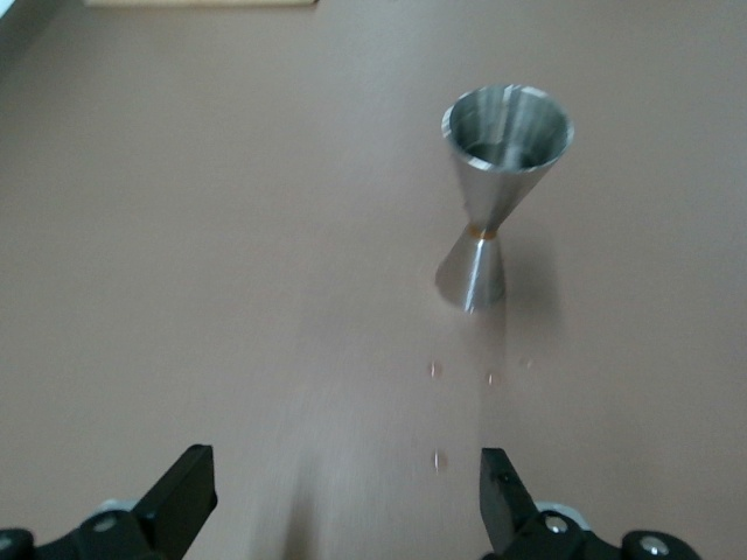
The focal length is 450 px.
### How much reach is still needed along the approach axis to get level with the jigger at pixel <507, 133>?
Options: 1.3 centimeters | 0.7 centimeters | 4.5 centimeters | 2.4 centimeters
4.5 centimeters

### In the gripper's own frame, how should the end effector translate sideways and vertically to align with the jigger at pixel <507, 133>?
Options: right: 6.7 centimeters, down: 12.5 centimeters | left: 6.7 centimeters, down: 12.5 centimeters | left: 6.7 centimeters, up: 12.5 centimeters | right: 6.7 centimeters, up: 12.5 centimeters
right: 6.7 centimeters, up: 12.5 centimeters

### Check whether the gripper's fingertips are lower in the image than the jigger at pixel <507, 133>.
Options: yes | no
yes

